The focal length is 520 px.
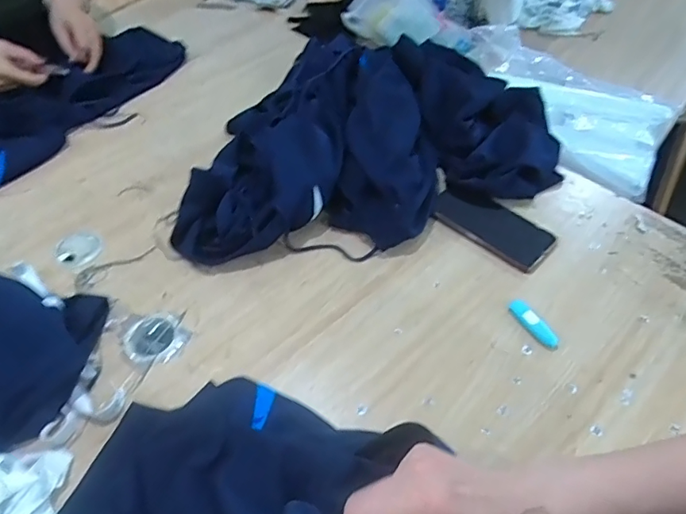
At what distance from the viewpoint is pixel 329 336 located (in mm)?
604

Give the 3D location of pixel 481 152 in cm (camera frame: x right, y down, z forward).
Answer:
(19.3, -14.5, 71.8)

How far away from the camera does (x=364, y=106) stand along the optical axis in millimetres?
731

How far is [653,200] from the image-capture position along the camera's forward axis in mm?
1329

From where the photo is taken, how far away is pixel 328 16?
1094 millimetres

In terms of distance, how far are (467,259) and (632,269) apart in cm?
20.5

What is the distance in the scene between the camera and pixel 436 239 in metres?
0.694

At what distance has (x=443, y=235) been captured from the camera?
69.6cm

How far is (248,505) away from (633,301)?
495mm

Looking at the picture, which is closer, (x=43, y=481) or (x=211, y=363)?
(x=43, y=481)

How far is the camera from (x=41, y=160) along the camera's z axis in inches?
32.22

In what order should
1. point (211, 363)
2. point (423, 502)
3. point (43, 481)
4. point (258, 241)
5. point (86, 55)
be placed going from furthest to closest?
1. point (86, 55)
2. point (258, 241)
3. point (211, 363)
4. point (43, 481)
5. point (423, 502)

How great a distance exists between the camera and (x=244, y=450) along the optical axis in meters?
0.477

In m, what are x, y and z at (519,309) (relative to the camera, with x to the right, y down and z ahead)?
(0.209, 0.062, 0.609)

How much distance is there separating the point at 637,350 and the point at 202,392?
19.02 inches

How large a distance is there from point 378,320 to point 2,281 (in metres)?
0.465

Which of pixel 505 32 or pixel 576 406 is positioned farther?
pixel 505 32

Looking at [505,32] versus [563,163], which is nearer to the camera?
[563,163]

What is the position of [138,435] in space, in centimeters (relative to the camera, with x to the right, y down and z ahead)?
(-20.4, 17.8, 51.4)

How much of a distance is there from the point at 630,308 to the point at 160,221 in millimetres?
622

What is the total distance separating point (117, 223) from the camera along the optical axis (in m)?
0.729

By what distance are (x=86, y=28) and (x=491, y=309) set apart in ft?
2.642

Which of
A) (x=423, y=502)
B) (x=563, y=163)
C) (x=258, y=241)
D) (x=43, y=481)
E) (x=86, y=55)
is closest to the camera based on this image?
(x=423, y=502)
